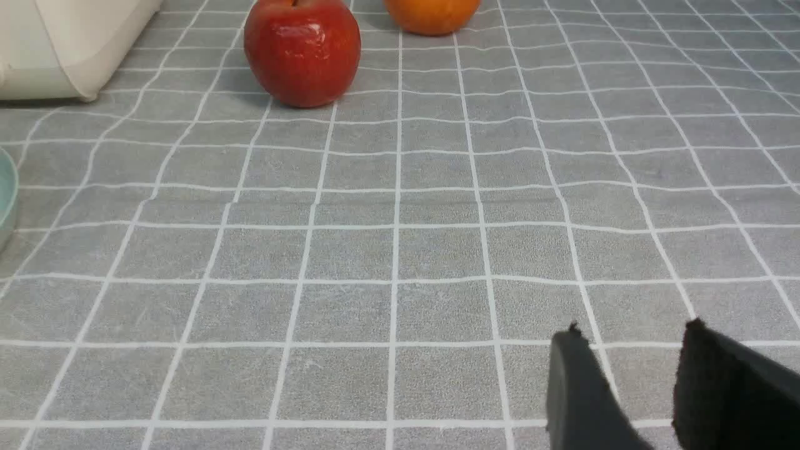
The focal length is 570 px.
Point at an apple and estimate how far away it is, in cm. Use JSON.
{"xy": [302, 50], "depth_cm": 38.4}
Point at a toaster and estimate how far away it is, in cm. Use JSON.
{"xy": [69, 44], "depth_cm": 39.3}
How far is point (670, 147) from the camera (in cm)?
39.1
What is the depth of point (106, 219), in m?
0.339
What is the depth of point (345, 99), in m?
0.444
